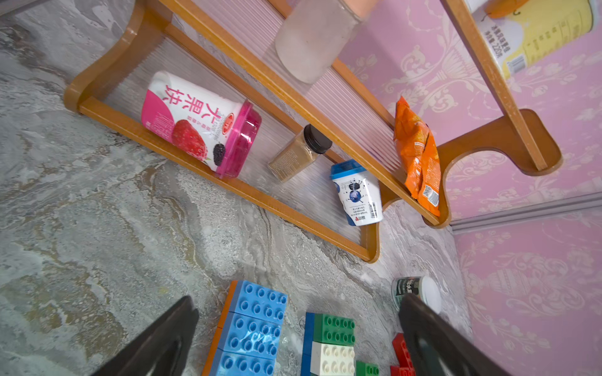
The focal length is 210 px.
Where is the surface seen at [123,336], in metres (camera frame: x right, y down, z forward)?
(-0.164, 0.133, 0.197)

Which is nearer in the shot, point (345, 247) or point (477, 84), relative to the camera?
point (345, 247)

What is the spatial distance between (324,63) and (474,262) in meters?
0.914

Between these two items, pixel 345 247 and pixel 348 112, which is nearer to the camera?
pixel 348 112

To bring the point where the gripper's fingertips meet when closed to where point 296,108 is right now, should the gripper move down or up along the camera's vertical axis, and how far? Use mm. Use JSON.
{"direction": "up", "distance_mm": 124}

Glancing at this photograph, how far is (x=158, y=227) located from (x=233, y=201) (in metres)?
0.096

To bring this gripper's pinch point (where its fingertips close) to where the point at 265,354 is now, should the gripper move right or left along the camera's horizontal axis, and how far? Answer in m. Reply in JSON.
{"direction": "left", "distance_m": 0.037}

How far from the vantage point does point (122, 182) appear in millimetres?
235

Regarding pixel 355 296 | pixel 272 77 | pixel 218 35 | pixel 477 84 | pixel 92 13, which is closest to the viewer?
pixel 218 35

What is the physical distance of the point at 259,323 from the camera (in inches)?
9.39

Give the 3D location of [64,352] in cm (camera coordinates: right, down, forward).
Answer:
(-19.3, 13.0, 17.4)

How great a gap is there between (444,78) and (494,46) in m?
0.327

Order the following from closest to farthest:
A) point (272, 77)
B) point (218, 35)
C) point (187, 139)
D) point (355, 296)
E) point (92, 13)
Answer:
1. point (218, 35)
2. point (272, 77)
3. point (187, 139)
4. point (92, 13)
5. point (355, 296)

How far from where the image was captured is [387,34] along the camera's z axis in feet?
1.419

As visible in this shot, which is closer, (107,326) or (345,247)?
(107,326)

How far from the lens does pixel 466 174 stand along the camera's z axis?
2.165 feet

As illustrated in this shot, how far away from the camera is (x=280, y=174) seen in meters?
0.342

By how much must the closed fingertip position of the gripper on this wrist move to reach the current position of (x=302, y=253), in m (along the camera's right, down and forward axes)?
(0.006, 0.057, 0.260)

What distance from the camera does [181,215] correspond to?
0.261m

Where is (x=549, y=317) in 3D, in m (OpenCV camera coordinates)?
(0.697, 0.346, 0.586)

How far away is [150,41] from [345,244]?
0.416 metres

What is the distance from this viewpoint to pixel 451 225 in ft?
2.834

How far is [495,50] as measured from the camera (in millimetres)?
194

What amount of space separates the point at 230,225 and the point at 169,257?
0.262 feet

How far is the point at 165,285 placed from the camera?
9.00 inches

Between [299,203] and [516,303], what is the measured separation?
78.2 cm

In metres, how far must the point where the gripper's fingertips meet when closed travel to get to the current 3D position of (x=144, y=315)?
0.206
